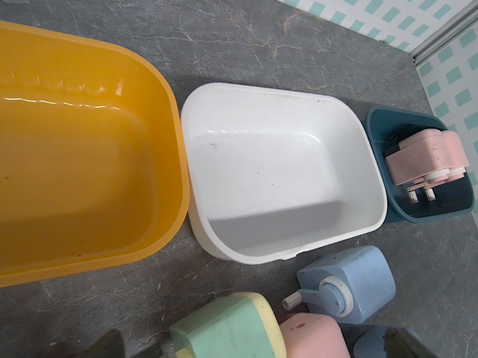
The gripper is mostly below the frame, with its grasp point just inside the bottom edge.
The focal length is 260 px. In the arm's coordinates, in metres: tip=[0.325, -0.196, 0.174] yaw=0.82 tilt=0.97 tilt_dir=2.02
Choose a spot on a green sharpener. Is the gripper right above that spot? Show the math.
Green sharpener: at (229, 344)
Spot straight below the gripper: (184, 333)
Error right in the image ≈ 0.028 m
Error up in the image ≈ -0.007 m
Image right, in the arm's axes = (cos(yaw), sin(yaw)) = (cos(0.82), sin(0.82)) = (0.682, 0.731)
Image up, in the arm's axes = (-sin(yaw), cos(yaw)) = (-0.731, 0.682)
Move = error right · image right + error up · image up = 0.028 · (0.682, 0.731) + (-0.007) · (-0.731, 0.682) = (0.024, 0.016) m
Target = tip + move = (0.325, -0.196) + (0.024, 0.016) = (0.349, -0.180) m
Distance to move = √(0.024² + 0.016²) = 0.029 m
Lined up (within 0.02 m)? 0.029 ≥ 0.02, so no
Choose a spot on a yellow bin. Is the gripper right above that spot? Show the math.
Yellow bin: at (173, 125)
Spot straight below the gripper: (184, 333)
Error right in the image ≈ -0.025 m
Error up in the image ≈ 0.144 m
Image right, in the arm's axes = (cos(yaw), sin(yaw)) = (cos(0.82), sin(0.82)) = (0.682, 0.731)
Image up, in the arm's axes = (-sin(yaw), cos(yaw)) = (-0.731, 0.682)
Move = error right · image right + error up · image up = -0.025 · (0.682, 0.731) + 0.144 · (-0.731, 0.682) = (-0.122, 0.080) m
Target = tip + move = (0.325, -0.196) + (-0.122, 0.080) = (0.203, -0.116) m
Distance to move = √((-0.122)² + 0.080²) = 0.146 m
Lined up (within 0.02 m)? 0.146 ≥ 0.02, so no
